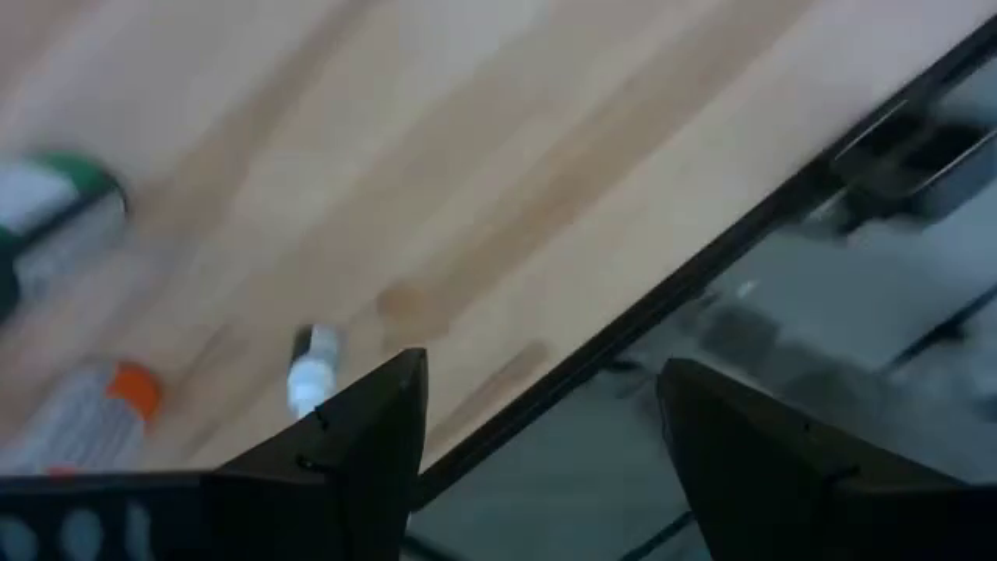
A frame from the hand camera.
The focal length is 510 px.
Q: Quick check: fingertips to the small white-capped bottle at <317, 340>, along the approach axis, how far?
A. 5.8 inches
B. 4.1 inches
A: B
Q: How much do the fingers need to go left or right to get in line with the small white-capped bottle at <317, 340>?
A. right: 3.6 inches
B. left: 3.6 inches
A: B
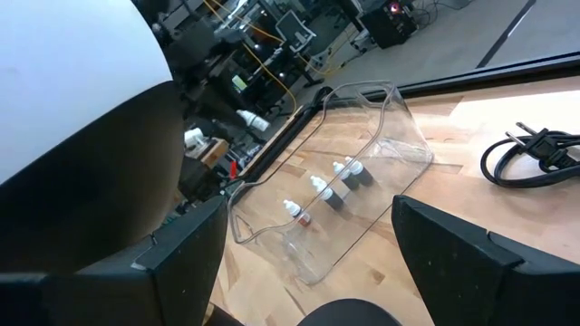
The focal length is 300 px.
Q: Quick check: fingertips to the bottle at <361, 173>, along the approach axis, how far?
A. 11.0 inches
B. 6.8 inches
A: A
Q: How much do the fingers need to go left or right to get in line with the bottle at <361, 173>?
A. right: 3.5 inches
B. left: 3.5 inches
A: A
